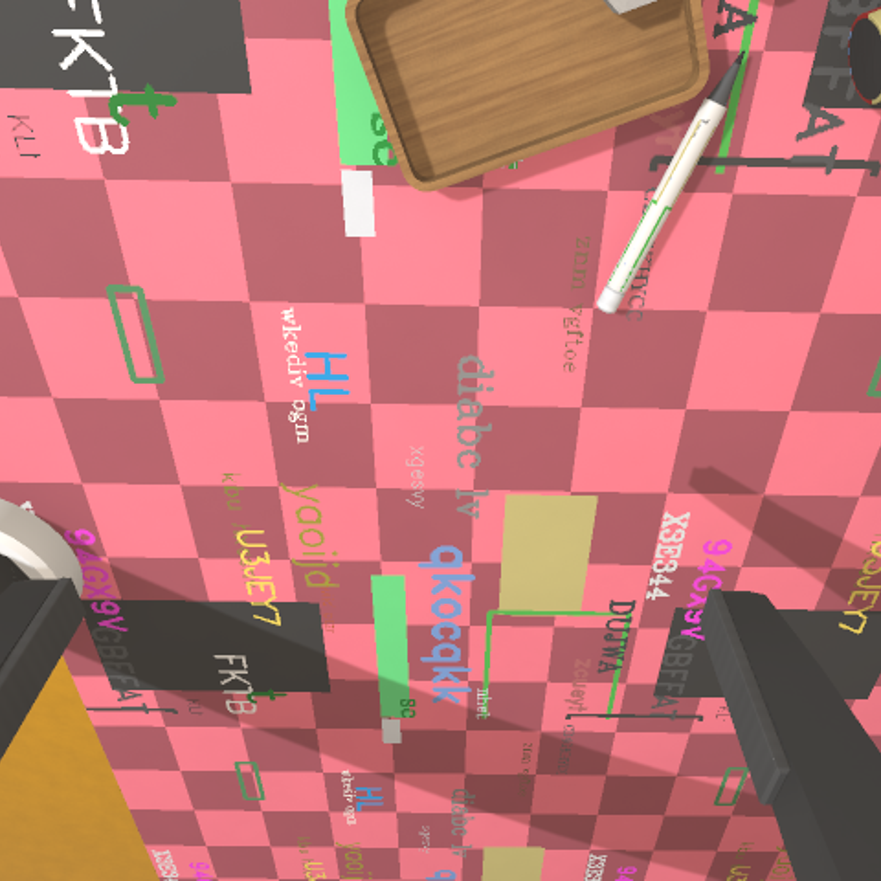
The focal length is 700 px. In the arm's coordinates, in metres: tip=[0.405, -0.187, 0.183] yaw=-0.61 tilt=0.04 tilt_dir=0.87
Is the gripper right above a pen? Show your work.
Pen: at (669, 189)
Spot straight below the gripper: (435, 258)
Error right in the picture ≈ 0.080 m
Error up in the picture ≈ 0.028 m
Picture right, in the arm's axes = (cos(yaw), sin(yaw)) = (cos(-0.61), sin(-0.61)) = (0.820, -0.573)
Picture up, in the arm's axes = (-sin(yaw), cos(yaw)) = (0.573, 0.820)
Move = error right × picture right + error up × picture up = 0.080 × (0.820, -0.573) + 0.028 × (0.573, 0.820) = (0.082, -0.023) m
New position = tip + move = (0.405, -0.187) + (0.082, -0.023) = (0.487, -0.210) m
Distance to move = √(0.082² + (-0.023)²) = 0.085 m
Lined up (within 0.02 m)? 0.085 ≥ 0.02, so no
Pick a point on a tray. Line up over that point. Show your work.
Tray: at (518, 76)
Spot straight below the gripper: (435, 258)
Error right in the picture ≈ 0.027 m
Error up in the picture ≈ 0.061 m
Picture right, in the arm's axes = (cos(yaw), sin(yaw)) = (cos(-0.61), sin(-0.61)) = (0.820, -0.573)
Picture up, in the arm's axes = (-sin(yaw), cos(yaw)) = (0.573, 0.820)
Move = error right × picture right + error up × picture up = 0.027 × (0.820, -0.573) + 0.061 × (0.573, 0.820) = (0.057, 0.035) m
New position = tip + move = (0.405, -0.187) + (0.057, 0.035) = (0.462, -0.152) m
Distance to move = √(0.057² + 0.035²) = 0.067 m
Lined up to begin with (within 0.02 m)? 0.067 ≥ 0.02, so no
